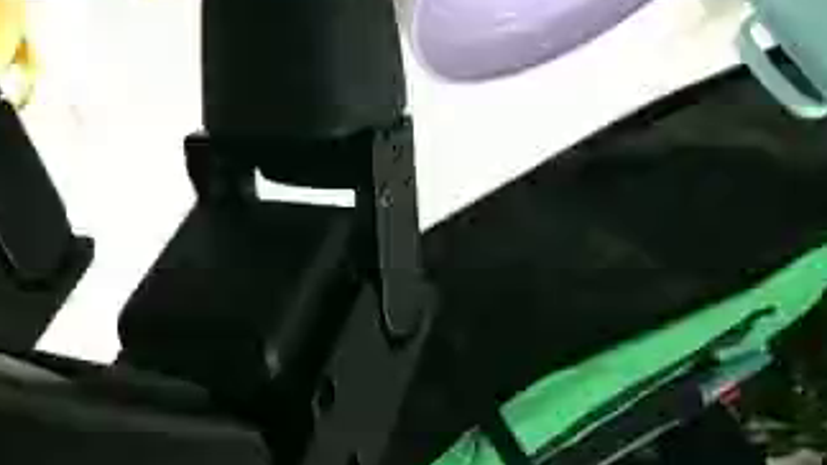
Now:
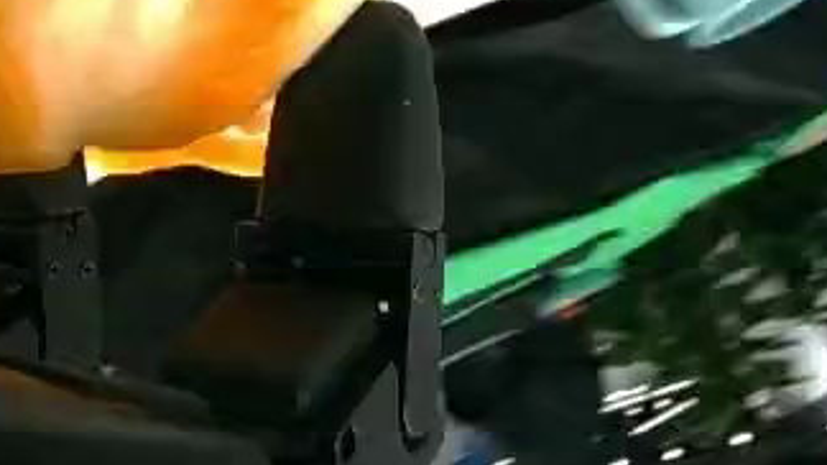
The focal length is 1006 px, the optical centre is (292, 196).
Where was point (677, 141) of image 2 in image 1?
[821, 213]
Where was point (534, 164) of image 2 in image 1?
[685, 250]
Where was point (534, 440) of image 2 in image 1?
out of view
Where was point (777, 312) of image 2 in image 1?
out of view
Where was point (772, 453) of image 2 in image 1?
out of view
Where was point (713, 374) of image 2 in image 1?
out of view
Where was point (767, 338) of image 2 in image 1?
out of view
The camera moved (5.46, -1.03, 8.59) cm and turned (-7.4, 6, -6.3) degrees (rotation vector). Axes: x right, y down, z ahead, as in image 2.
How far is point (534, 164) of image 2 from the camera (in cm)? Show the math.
In image 1: (685, 250)
Lens distortion: small
With the camera's turn undone = (685, 250) rotated by (7.4, -6, 6.3) degrees = (567, 156)
Disparity in x = 567 - 534 = 33 px
Pixels from centre = 567 - 292 = 275 px
Depth = (focal length · move right - pixels from centre · move ahead) / disparity = (1006 · 5.46 - 275 · 8.59) / 33 = (5492.76 - 2362.25) / 33 = 3130.51 / 33 = 94.9 cm
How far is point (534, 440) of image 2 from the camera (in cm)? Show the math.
In image 1: out of view, so can't triangulate
Depth by eye ≈ 301.8 cm
